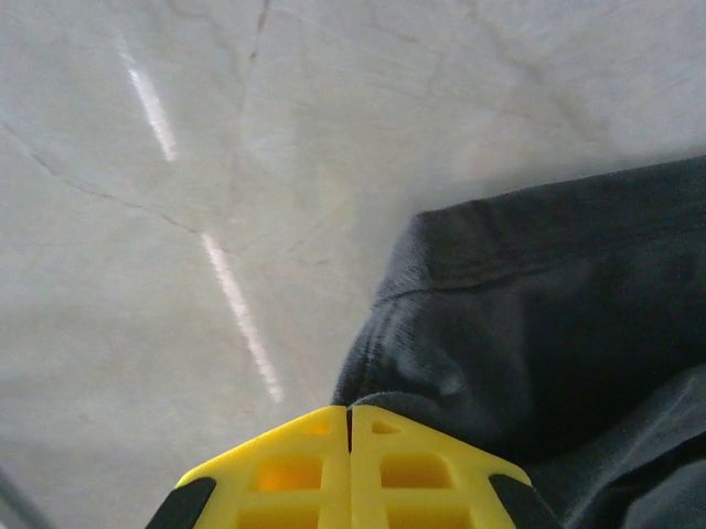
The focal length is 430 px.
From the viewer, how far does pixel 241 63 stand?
0.120 meters

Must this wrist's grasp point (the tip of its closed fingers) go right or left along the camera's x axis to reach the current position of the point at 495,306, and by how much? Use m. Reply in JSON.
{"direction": "right", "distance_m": 0.043}

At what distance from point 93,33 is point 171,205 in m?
0.052

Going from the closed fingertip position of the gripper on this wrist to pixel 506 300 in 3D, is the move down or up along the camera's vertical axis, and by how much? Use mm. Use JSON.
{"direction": "up", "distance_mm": 25}

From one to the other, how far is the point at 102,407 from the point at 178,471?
0.048 meters

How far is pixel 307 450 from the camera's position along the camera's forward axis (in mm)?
71

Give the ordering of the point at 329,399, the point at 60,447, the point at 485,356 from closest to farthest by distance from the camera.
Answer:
the point at 485,356 → the point at 329,399 → the point at 60,447

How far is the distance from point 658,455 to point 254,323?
0.153 meters

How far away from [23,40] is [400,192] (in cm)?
11.6

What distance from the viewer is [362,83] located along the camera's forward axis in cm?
12.1

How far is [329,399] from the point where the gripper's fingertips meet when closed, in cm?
8.8

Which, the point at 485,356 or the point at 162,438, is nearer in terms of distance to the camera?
the point at 485,356

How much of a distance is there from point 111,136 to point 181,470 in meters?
0.155

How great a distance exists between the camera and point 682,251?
133mm

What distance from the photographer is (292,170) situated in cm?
13.4

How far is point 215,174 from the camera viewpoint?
0.136 meters

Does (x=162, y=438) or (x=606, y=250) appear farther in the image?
(x=162, y=438)

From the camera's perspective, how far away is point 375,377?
110 mm

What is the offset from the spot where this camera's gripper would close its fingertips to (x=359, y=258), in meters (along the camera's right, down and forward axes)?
(0.003, -0.038, 0.055)

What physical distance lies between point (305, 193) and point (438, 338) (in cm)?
6.1

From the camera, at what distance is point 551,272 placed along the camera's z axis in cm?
13.1

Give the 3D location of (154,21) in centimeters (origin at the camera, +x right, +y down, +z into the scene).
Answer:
(-5.2, -6.6, 11.6)

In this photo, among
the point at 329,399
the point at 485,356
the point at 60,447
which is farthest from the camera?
the point at 60,447

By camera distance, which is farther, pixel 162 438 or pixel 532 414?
pixel 162 438

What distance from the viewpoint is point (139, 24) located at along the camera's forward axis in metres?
0.117

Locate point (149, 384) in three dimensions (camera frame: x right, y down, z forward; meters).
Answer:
(-0.082, 0.049, 0.179)

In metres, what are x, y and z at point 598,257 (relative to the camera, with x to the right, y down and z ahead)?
(0.077, -0.003, 0.132)
